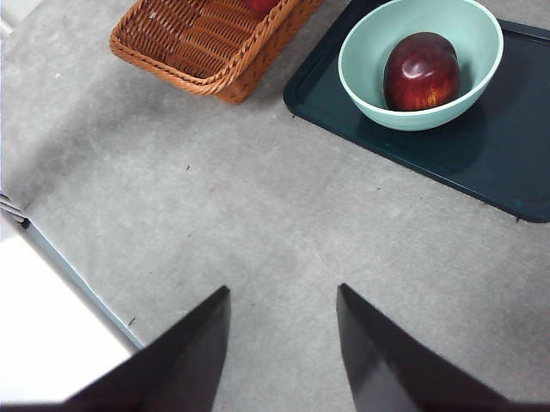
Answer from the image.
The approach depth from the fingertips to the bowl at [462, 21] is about 243 millimeters.
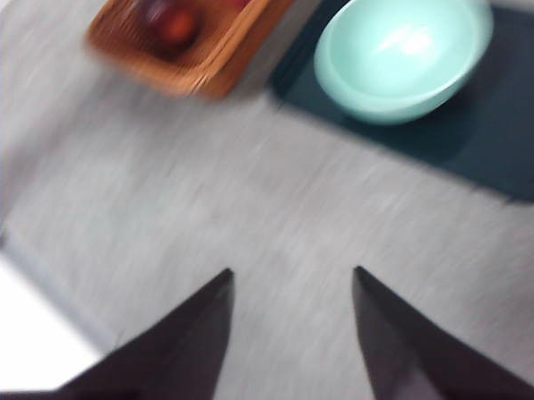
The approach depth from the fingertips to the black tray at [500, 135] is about 199 millimeters.
